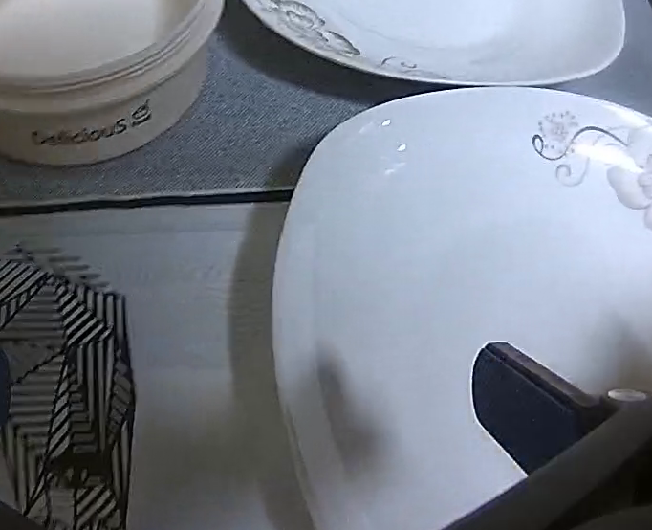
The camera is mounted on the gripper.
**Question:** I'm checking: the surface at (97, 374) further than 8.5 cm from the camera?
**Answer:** yep

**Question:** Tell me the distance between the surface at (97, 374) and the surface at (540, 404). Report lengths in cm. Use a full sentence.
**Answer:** Between the surface at (97, 374) and the surface at (540, 404), the distance is 13.0 cm.

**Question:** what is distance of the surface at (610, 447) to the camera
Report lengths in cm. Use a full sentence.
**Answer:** The estimated depth of the surface at (610, 447) from the camera is 8.4 cm.

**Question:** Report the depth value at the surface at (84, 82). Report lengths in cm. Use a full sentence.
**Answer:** In this image, the depth of the surface at (84, 82) is roughly 19.7 cm.

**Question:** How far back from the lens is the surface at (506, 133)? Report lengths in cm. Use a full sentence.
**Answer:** The camera is separated from the surface at (506, 133) by 23.6 cm.

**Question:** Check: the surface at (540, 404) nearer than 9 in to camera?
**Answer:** yep

